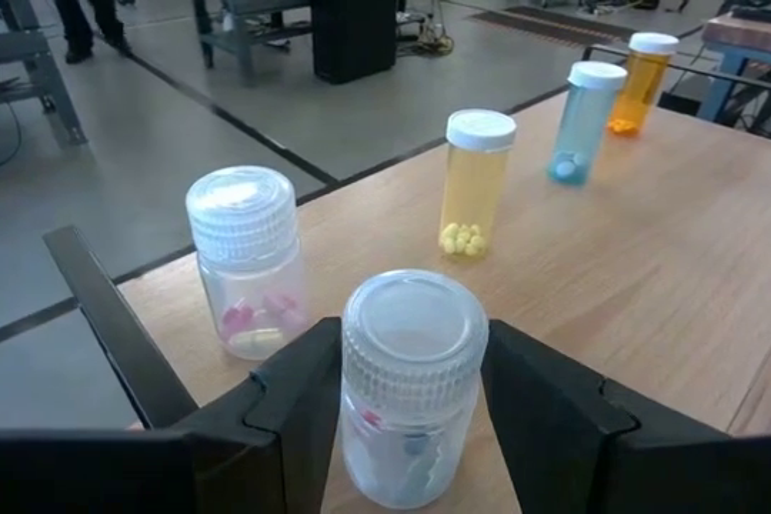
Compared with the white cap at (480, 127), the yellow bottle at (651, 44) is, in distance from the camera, farther.
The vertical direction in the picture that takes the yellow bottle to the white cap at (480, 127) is down.
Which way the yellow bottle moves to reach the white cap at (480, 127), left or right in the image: left.
